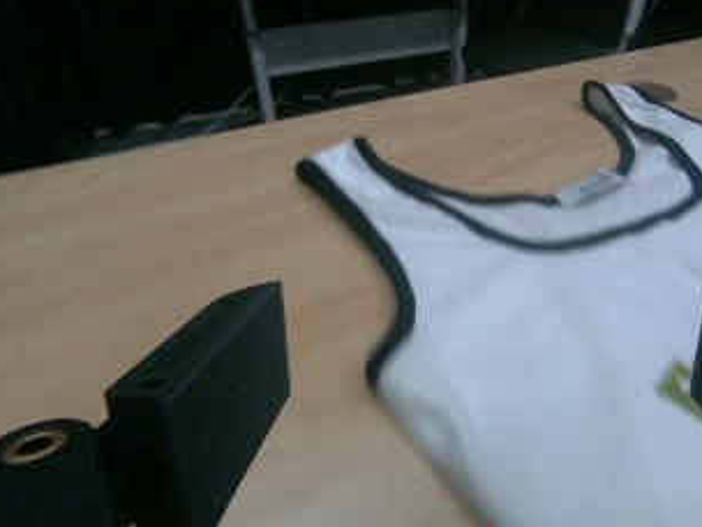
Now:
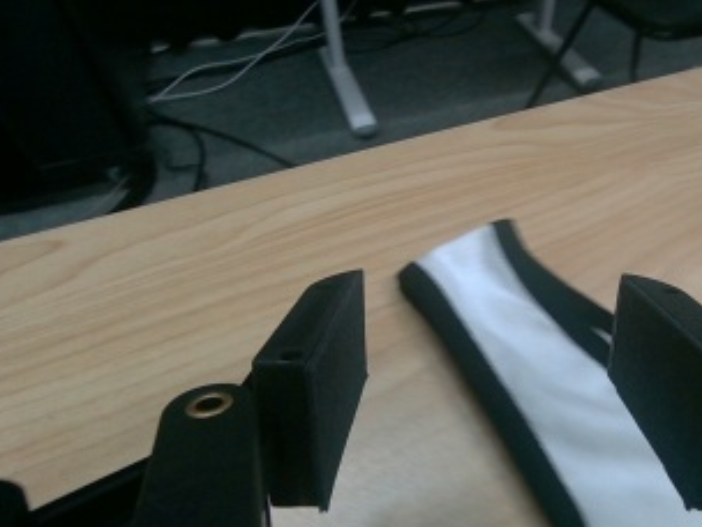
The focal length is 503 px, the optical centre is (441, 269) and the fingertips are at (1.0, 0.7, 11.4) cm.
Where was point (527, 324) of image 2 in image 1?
[373, 183]
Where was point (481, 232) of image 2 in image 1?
[347, 145]
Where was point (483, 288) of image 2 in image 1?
[348, 170]
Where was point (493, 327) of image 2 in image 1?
[354, 186]
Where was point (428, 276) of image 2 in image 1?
[314, 164]
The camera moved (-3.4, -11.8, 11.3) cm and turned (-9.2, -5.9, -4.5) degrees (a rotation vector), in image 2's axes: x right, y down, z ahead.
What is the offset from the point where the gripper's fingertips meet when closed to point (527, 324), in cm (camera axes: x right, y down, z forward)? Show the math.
Same point in image 1: (373, 183)
Lens distortion: small
Without the rotation = (373, 183) rotated by (9.2, 5.9, 4.5) degrees = (434, 95)
Disparity in y = 95 − 324 = -229 px
Pixels from centre = 95 − 269 = -174 px
Depth = (focal length × move down − pixels from centre × move ahead) ÷ disparity = (503 × (-11.8) − (-174) × 11.3) ÷ (-229) = (-5935.4 − (-1966.2)) ÷ (-229) = -3969.2 ÷ (-229) = 17.3 cm
Right of the camera = (x − centre x) × depth ÷ focal length = (527 − 441) × 17.3 ÷ 503 = 3.0 cm
Down from the camera = (y − centre y) × depth ÷ focal length = (324 − 269) × 17.3 ÷ 503 = 1.9 cm
From the fingertips = (right, down, depth) − fingertips = (3.0, 1.9, 17.3) − (1.0, 0.7, 11.4) = (2.0, 1.2, 5.9) cm
Between the fingers? no
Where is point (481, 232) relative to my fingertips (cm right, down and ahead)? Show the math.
Same point in image 1: (347, 145)
Lens distortion: small
Without the rotation = (347, 145) rotated by (9.2, 5.9, 4.5) degrees = (410, 52)
Disparity in y = 52 − 232 = -180 px
Pixels from centre = 52 − 269 = -217 px
Depth = (focal length × move down − pixels from centre × move ahead) ÷ disparity = (503 × (-11.8) − (-217) × 11.3) ÷ (-180) = (-5935.4 − (-2452.1)) ÷ (-180) = -3483.3 ÷ (-180) = 19.4 cm
Right of the camera = (x − centre x) × depth ÷ focal length = (481 − 441) × 19.4 ÷ 503 = 1.5 cm
Down from the camera = (y − centre y) × depth ÷ focal length = (232 − 269) × 19.4 ÷ 503 = -1.4 cm
From the fingertips = (right, down, depth) − fingertips = (1.5, -1.4, 19.4) − (1.0, 0.7, 11.4) = (0.5, -2.1, 8.0) cm
Between the fingers? no
